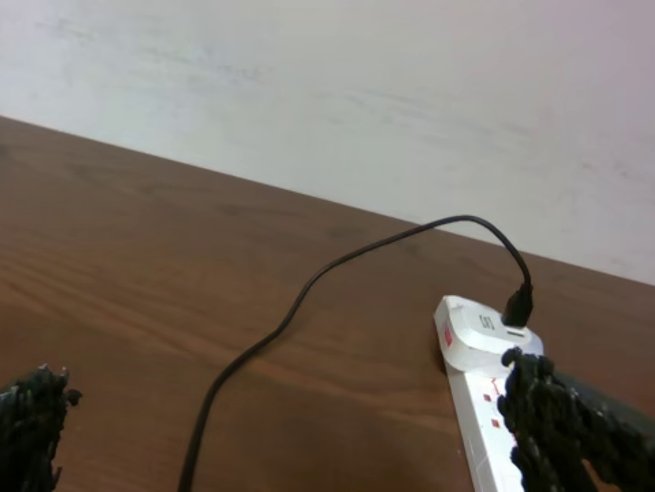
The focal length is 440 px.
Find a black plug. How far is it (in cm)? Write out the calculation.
Location: (517, 309)
Opposite edges: (512, 326), (526, 283)
Apparent size = √((526 − 512)² + (326 − 283)²) = 45 px
Physical size ≈ 3.5 cm
Depth = focal length × physical size ÷ apparent size = 440 × 3.5 ÷ 45 = 34.2 cm
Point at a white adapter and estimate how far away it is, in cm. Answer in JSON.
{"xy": [475, 339], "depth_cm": 32.1}
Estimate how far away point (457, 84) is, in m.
0.528
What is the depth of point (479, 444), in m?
0.282
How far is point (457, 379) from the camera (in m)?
0.335
